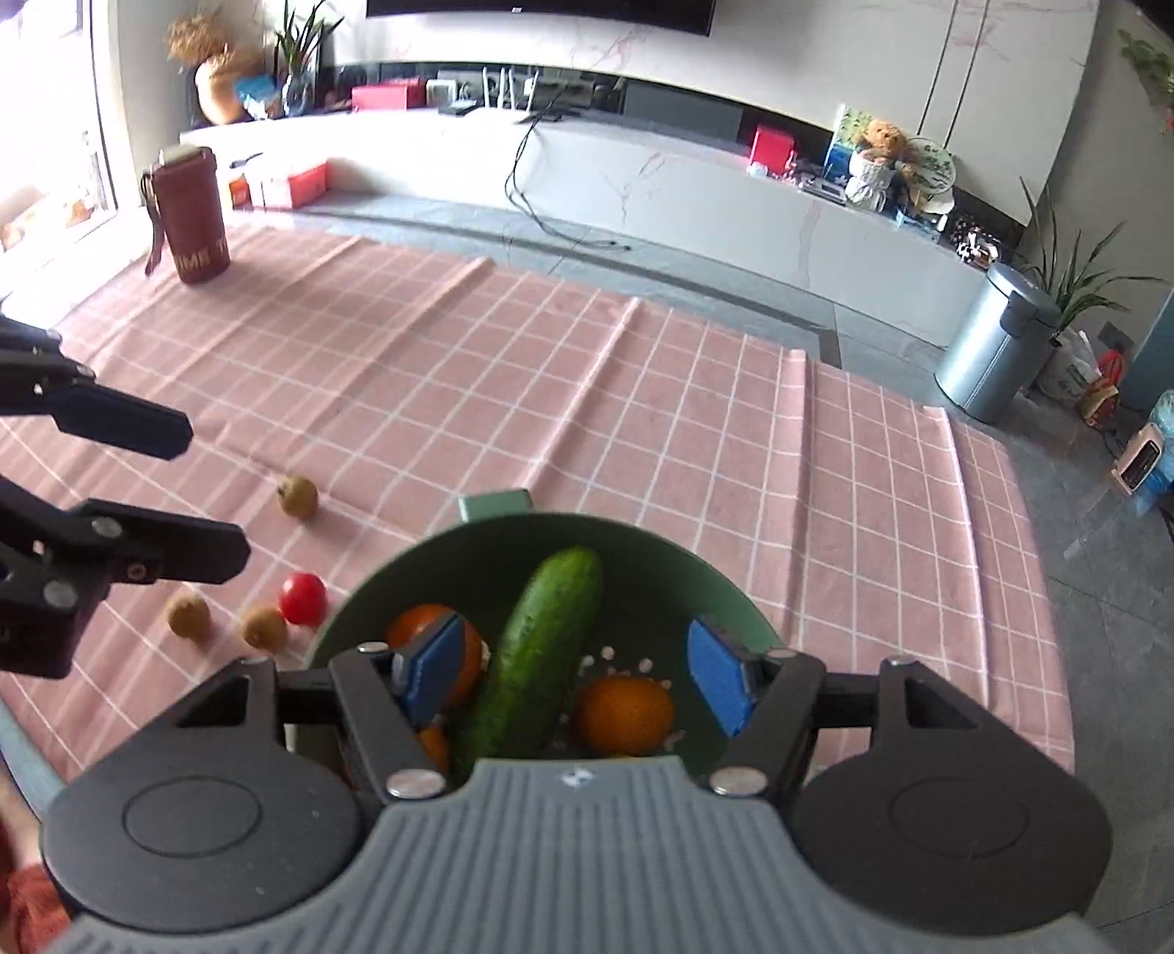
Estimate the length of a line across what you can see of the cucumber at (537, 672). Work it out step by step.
True size ≈ 3.7 cm
Opposite edges: (493, 650), (572, 691)
Size in the image = √((572 - 493)² + (691 - 650)²) = 89 px
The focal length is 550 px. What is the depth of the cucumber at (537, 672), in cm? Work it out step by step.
Depth = focal length × true size / size in the image = 550 × 3.7 / 89 = 22.9 cm
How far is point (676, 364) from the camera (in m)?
0.47
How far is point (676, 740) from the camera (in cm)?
25.8
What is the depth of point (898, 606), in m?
0.33
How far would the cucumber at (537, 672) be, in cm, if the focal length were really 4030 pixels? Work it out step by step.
Depth = focal length × true size / size in the image = 4030 × 3.7 / 89 = 167.5 cm
